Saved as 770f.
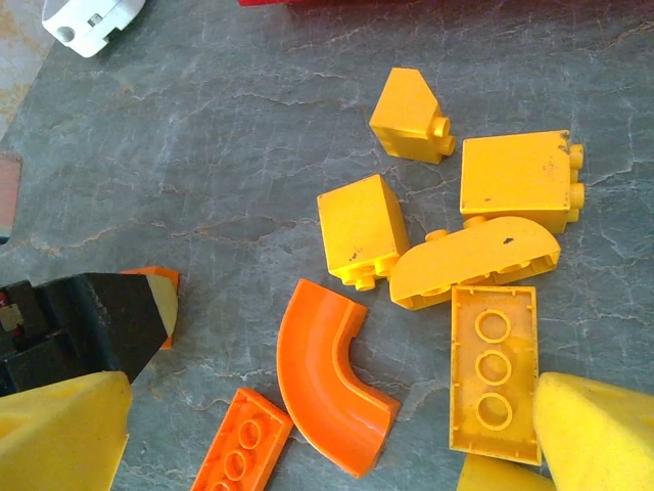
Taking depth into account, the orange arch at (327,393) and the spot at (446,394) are 0.05 metres apart.
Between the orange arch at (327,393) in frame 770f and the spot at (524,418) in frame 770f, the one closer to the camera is the spot at (524,418) in frame 770f.
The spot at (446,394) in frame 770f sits 0.17 metres from the camera.
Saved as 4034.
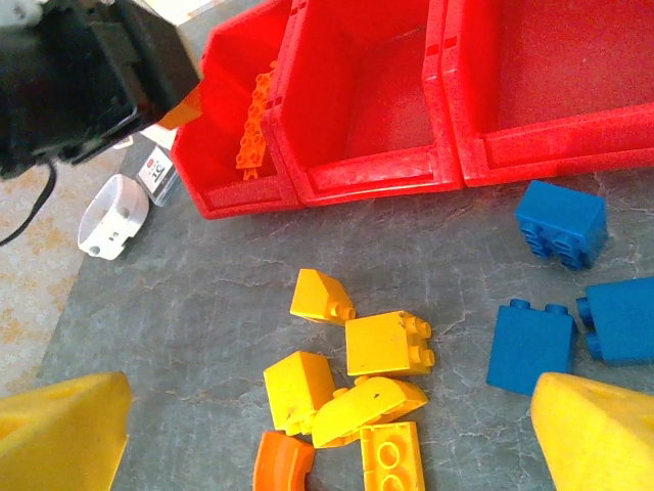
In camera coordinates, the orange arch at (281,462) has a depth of 0.25 metres.
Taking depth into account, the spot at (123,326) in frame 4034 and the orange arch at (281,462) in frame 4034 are 0.28 metres apart.
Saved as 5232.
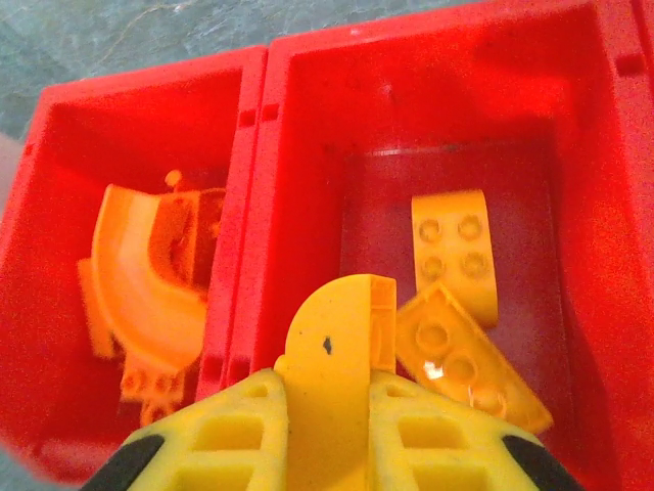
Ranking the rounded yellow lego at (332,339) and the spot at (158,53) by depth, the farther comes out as the spot at (158,53).
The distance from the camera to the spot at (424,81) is 0.16 metres.
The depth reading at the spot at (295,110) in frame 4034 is 0.28 metres.
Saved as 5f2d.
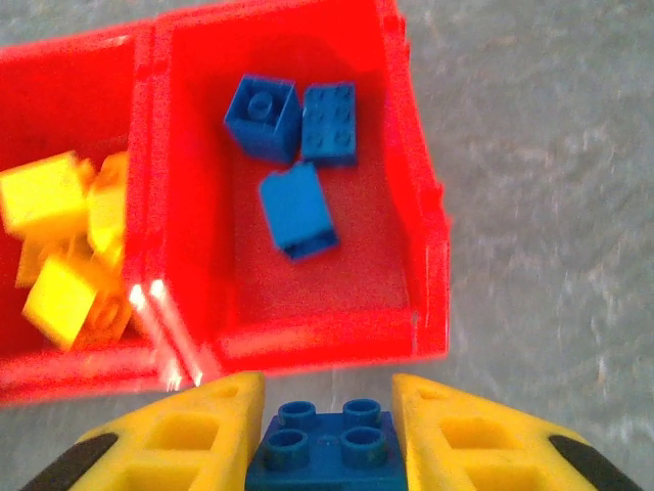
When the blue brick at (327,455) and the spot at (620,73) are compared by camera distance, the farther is the spot at (620,73).
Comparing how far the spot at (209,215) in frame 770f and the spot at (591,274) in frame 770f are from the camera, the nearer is the spot at (591,274) in frame 770f.
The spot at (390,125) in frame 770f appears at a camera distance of 0.18 metres.
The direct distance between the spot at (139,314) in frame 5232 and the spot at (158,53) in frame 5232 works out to 0.22 metres.
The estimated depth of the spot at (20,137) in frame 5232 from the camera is 0.32 metres.
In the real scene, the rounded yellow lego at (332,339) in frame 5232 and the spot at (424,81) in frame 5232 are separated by 0.12 metres, point to point.
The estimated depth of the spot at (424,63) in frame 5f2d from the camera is 0.27 metres.
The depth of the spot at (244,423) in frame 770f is 0.19 metres.
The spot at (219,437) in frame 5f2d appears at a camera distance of 0.06 metres.
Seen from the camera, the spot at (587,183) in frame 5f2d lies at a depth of 0.23 metres.
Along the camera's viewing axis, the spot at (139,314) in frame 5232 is 0.16 metres out.
